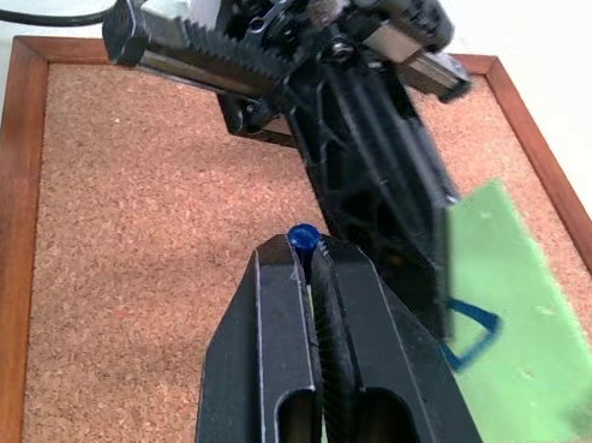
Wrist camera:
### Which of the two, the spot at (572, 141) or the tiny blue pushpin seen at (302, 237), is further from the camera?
the spot at (572, 141)

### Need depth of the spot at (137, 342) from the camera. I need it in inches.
about 6.8 in

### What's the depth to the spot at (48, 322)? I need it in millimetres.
about 167 mm

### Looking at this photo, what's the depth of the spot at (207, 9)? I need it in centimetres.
about 13.7 cm

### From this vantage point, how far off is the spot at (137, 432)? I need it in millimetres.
about 156 mm

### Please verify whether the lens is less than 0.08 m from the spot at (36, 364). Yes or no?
no

